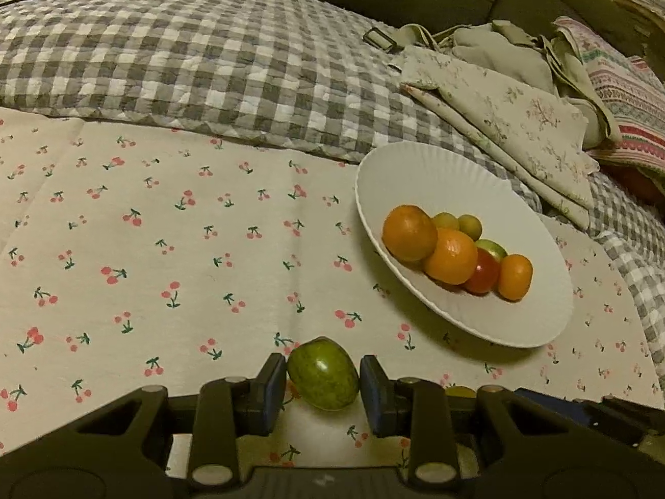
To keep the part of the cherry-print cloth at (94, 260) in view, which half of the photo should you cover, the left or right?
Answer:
Right.
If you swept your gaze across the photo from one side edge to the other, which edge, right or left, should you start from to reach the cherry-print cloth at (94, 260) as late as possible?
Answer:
Right.
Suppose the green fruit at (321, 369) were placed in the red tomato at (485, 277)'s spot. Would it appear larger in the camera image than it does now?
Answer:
No.
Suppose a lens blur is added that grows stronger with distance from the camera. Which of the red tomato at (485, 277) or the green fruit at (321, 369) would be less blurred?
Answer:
The green fruit.
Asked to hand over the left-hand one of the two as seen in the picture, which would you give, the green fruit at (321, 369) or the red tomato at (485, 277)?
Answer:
The green fruit.
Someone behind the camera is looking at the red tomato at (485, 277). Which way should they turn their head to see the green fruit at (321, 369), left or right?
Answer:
Left.
